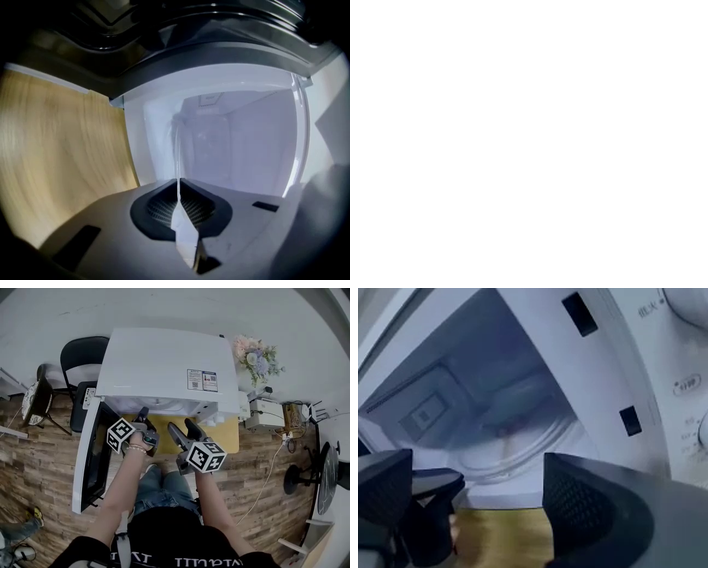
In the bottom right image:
Operator: Which is closer to the camera if you compare the plate at 505,448 and the boxy white microwave at 624,307?
Robot: boxy white microwave
Operator: Camera-to-spot at pixel 629,431 range in cm? Just the number.
Robot: 13.0
Operator: Give the depth of the spot at pixel 624,444 relative to the camera. (in cm) Just the number.
Robot: 13.7
